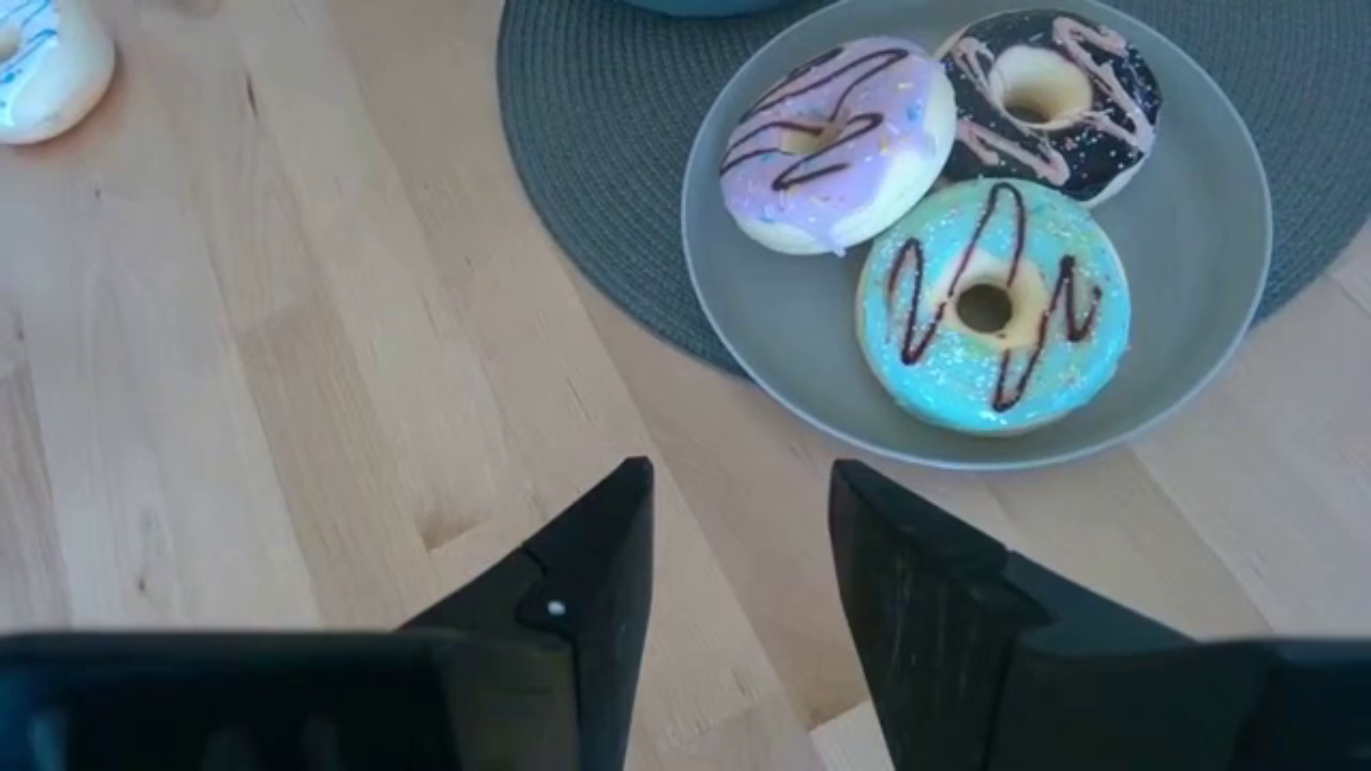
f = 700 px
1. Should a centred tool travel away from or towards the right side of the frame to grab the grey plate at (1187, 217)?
towards
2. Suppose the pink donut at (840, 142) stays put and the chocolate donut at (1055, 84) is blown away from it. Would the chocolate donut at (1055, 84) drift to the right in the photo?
yes
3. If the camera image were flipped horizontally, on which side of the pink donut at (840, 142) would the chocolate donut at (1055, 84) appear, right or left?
left
